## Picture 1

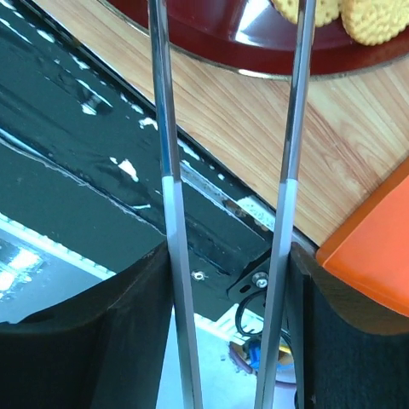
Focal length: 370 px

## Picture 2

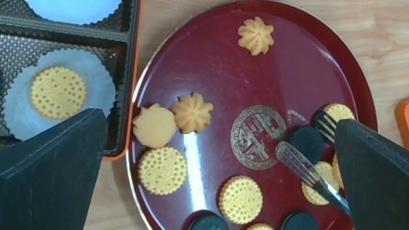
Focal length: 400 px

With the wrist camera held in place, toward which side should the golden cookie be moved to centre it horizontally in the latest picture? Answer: right
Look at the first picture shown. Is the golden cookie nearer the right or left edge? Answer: right
